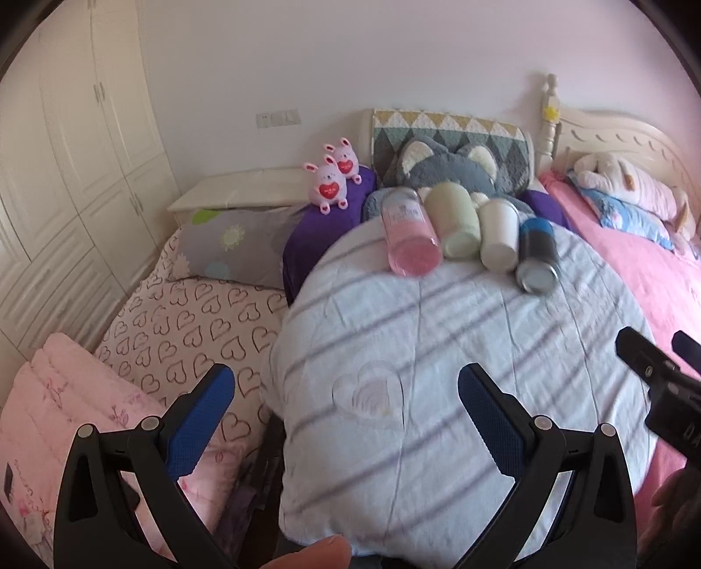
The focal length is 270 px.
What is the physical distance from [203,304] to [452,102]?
1.34 m

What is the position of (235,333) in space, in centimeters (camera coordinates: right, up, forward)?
(-35.7, -14.8, 83.0)

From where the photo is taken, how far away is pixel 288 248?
0.68 m

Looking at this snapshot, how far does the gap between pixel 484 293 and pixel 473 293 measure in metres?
0.01

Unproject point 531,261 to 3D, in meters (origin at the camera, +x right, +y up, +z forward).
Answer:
(0.229, 0.032, 0.272)

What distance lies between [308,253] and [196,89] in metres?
1.39

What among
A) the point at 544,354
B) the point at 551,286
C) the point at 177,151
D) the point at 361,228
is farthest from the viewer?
the point at 177,151

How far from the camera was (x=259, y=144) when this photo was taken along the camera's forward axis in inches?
51.36

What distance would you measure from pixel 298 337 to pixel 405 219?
0.19 metres

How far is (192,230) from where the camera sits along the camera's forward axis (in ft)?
3.48

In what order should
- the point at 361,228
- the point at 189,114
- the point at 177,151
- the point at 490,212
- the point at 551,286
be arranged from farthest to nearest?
the point at 177,151 → the point at 189,114 → the point at 361,228 → the point at 490,212 → the point at 551,286

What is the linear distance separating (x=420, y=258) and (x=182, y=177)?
1.93 metres

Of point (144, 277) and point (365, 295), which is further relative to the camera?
point (144, 277)

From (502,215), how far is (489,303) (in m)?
0.14

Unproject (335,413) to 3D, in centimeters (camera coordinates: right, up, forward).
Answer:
(-0.8, -11.0, 21.9)

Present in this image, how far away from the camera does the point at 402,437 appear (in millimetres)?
197

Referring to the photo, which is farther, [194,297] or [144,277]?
[144,277]

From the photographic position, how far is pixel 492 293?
302 millimetres

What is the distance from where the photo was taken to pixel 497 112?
86.6 centimetres

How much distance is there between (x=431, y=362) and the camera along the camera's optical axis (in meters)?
0.25

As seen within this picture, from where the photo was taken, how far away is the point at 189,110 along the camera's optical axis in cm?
118.9

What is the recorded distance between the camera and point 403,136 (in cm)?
92.2

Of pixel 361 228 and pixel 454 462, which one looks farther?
pixel 361 228
